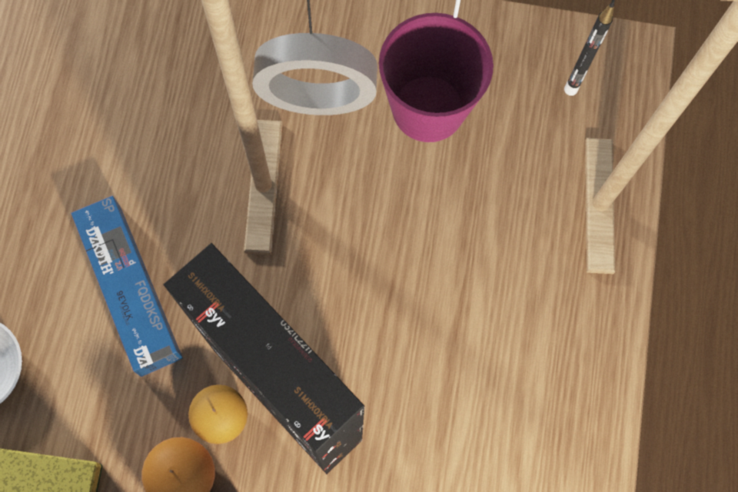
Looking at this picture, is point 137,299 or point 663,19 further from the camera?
point 663,19

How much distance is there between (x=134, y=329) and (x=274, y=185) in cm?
22.5

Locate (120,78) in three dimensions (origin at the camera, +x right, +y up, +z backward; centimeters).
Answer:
(-29.6, 20.0, -115.7)

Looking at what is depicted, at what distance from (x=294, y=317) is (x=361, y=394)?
113mm

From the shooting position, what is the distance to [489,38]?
3.869ft

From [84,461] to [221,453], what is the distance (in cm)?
14.1

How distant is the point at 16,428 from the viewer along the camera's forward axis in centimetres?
103.9

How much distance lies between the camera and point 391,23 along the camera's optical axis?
1.183m

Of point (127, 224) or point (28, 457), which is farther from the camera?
point (127, 224)

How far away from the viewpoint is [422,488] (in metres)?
1.027

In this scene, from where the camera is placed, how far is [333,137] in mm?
1139

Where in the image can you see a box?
(269, 357)

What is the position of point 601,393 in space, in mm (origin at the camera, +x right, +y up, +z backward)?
(253, -161, -1058)

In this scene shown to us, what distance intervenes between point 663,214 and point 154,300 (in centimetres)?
137.2

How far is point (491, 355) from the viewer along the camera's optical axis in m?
1.069

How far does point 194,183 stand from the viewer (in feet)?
3.677

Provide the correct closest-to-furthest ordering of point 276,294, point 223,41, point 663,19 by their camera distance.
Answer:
point 223,41, point 276,294, point 663,19

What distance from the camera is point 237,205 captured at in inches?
43.85
